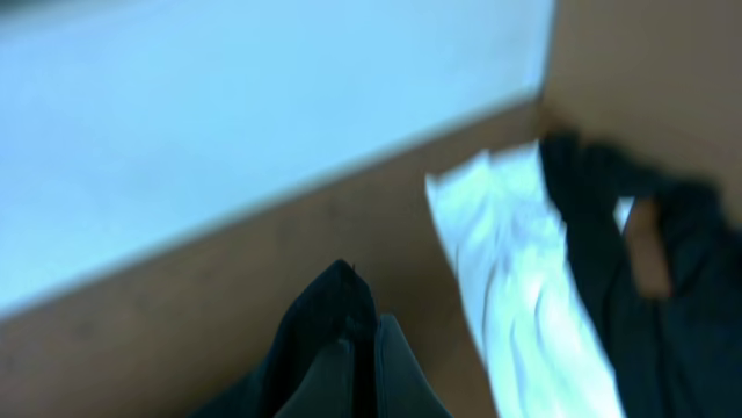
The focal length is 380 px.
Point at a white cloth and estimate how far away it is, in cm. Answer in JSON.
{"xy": [495, 214], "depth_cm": 53.5}
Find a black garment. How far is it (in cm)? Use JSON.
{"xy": [670, 340], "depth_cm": 37.9}
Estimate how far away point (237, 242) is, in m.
0.616
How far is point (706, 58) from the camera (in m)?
0.412
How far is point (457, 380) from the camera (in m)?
0.419
